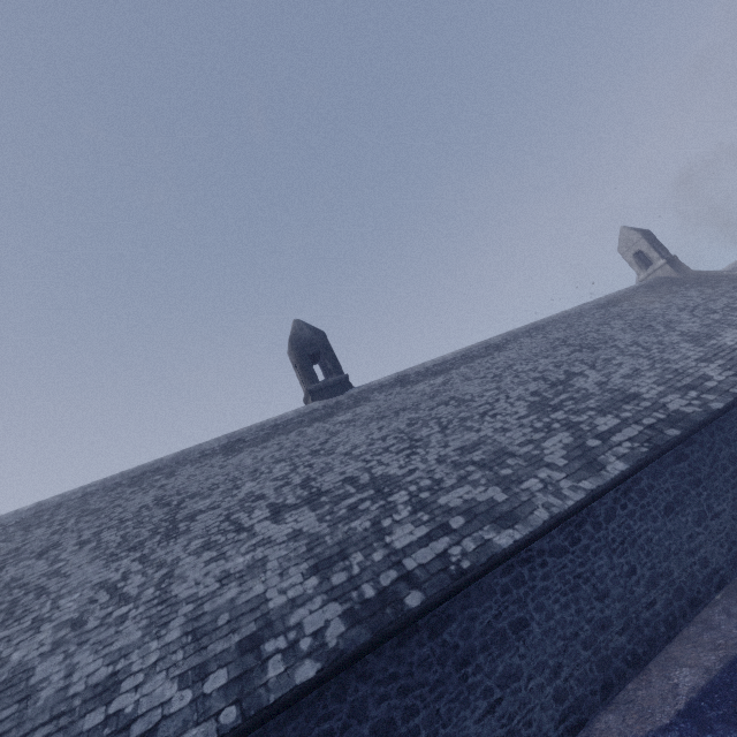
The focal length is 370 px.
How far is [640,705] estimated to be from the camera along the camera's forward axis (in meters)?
6.12

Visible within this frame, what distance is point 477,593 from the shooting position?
6777mm

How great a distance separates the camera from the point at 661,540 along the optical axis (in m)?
8.05

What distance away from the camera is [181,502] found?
10219mm

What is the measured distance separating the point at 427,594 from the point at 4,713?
7.02 m

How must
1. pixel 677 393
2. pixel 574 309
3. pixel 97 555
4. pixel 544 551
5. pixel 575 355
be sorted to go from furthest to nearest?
1. pixel 574 309
2. pixel 575 355
3. pixel 677 393
4. pixel 97 555
5. pixel 544 551

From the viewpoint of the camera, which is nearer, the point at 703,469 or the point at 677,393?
the point at 703,469

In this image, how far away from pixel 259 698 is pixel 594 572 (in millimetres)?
6519

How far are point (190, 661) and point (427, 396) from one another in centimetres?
1010

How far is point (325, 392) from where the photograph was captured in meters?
14.8

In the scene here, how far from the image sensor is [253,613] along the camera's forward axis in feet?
22.1

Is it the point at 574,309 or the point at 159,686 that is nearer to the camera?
the point at 159,686

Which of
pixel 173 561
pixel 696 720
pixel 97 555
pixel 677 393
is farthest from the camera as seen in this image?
pixel 677 393

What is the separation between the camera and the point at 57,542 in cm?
948

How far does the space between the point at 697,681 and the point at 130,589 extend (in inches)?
412

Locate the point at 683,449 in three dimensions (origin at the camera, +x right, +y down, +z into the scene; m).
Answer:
(7.93, 2.04, 9.28)

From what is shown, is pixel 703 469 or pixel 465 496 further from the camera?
pixel 703 469

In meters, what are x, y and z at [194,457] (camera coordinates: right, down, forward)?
(-5.90, 3.02, 12.47)

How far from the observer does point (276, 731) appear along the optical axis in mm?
5375

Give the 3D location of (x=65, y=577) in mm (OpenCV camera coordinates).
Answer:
(-6813, 4693, 8273)

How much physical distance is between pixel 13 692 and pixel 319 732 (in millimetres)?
5212

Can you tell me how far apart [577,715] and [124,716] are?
7.29m

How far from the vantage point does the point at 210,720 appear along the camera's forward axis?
5.31 meters
